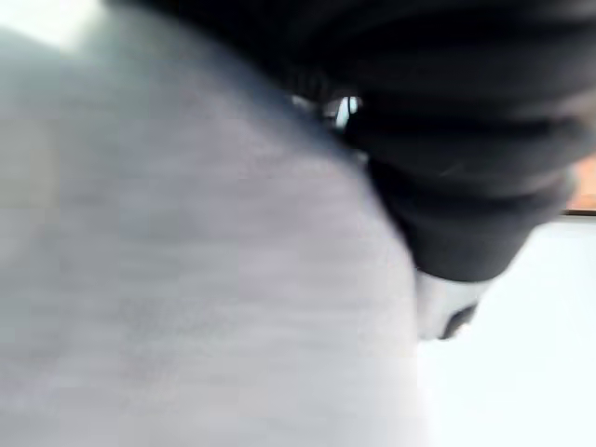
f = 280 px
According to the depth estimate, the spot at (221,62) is 2.5 in from the camera.
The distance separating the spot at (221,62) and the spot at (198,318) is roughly 2.3 in.
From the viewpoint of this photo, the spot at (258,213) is 2.7 in away.
